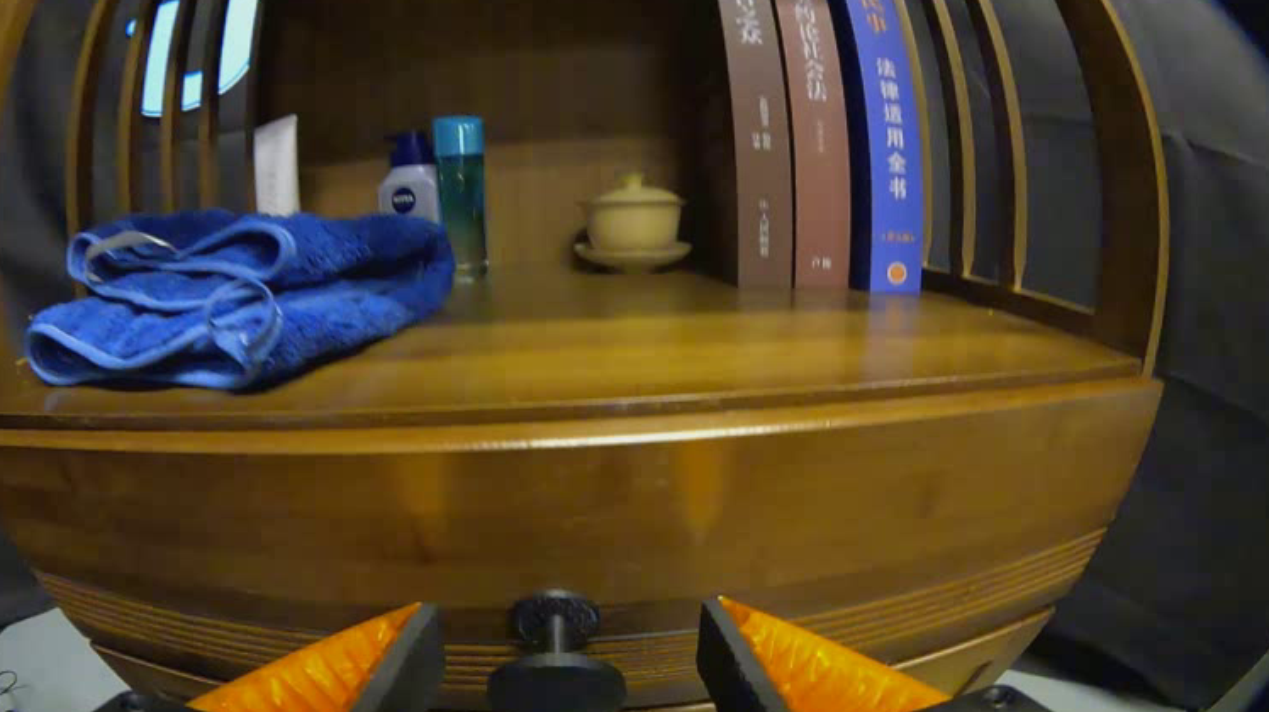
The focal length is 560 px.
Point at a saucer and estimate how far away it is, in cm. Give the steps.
Position in the image: (631, 261)
Endpoints: (581, 256), (682, 256)
Apparent size = 682 − 581 = 101 px
Actual size ≈ 7.2 cm
Distance = focal length × actual size ÷ apparent size = 560 × 7.2 ÷ 101 = 39.9 cm
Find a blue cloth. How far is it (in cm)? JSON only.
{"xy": [240, 295], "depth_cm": 17.8}
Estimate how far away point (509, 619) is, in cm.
13.8
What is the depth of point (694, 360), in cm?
17.4
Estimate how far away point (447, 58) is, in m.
0.388
